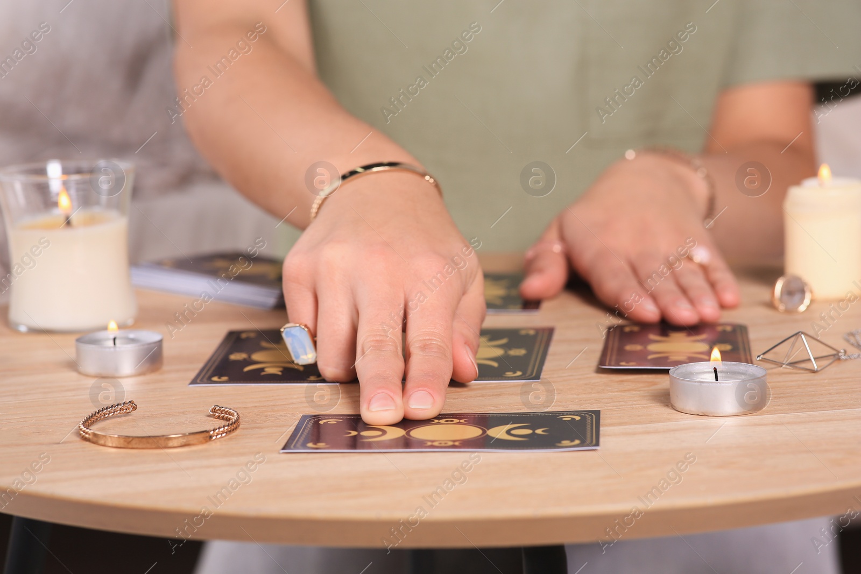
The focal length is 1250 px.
(1) Depth reading at the white candle in glass jar at (71, 271), in centimetres? Roughly is fine.
Solution: The white candle in glass jar at (71, 271) appears at a camera distance of 61 cm.
(2) Depth reading at the wire pyramid ornament at (809, 355), in centimetres? Roughly is fine.
Solution: The wire pyramid ornament at (809, 355) appears at a camera distance of 53 cm.
(3) Depth reading at the gold bangle bracelet at (153, 440), in centimetres? Roughly is fine.
Solution: The gold bangle bracelet at (153, 440) appears at a camera distance of 45 cm.
(4) Depth reading at the silver tealight candle at (718, 387), in centimetres? Roughly is fine.
Solution: The silver tealight candle at (718, 387) appears at a camera distance of 46 cm.
